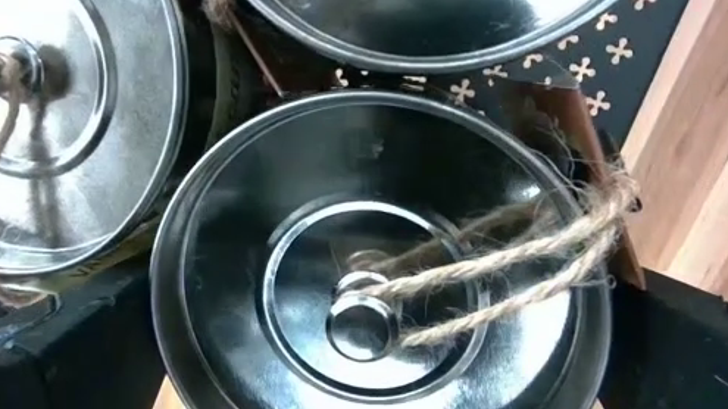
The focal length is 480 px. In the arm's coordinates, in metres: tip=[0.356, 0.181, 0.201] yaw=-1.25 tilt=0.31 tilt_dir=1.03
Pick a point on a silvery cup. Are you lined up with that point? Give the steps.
Silvery cup: at (361, 331)
Going straight down, the gripper lands at: (372, 271)
Offset right in the picture ≈ 0.002 m
Offset up in the picture ≈ -0.002 m
Picture right, in the arm's axes = (cos(yaw), sin(yaw)) = (cos(-1.25), sin(-1.25)) = (0.315, -0.949)
Picture up, in the arm's axes = (-sin(yaw), cos(yaw)) = (0.949, 0.315)
Move = offset right * picture right + offset up * picture up = 0.002 * (0.315, -0.949) + (-0.002) * (0.949, 0.315) = (-0.001, -0.003) m
New position = tip + move = (0.356, 0.181) + (-0.001, -0.003) = (0.355, 0.178) m
Length of the move = sqrt((-0.001)^2 + (-0.003)^2) = 0.003 m
Lined up (within 0.02 m)? 0.003 < 0.02, so yes
